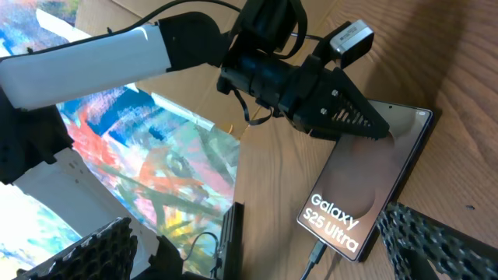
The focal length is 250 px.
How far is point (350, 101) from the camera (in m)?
0.25
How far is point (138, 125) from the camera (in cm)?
94.6
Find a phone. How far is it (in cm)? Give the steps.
Location: (369, 164)
Edges: (326, 243), (401, 105)
Size in the image = √((401 - 326)² + (243 - 105)²) = 157 px
Physical size ≈ 17.2 cm
Distance from the camera = focal length · physical size / size in the image = 250 · 17.2 / 157 = 27.4 cm
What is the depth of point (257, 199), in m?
0.52
